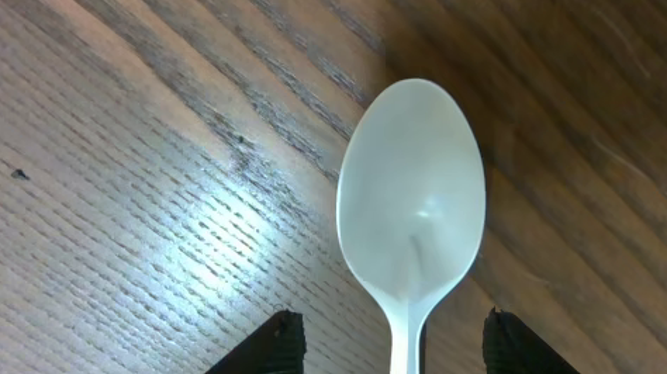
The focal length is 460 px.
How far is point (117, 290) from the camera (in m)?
0.133
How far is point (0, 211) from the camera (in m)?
0.126
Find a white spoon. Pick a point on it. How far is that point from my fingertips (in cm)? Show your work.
Where the fingertips would meet: at (383, 336), depth ~ 9.5 cm
White spoon: at (413, 208), depth ~ 11.7 cm
Forward = object depth - fingertip depth = 11.7 - 9.5 = 2.2 cm
Right of the fingertips ~ 0.7 cm
Down from the fingertips ~ -2.5 cm
Total distance = sqrt(forward**2 + right**2 + down**2) = sqrt(2.2**2 + 0.7**2 + (-2.5)**2) = 3.4 cm
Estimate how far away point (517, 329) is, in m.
0.081
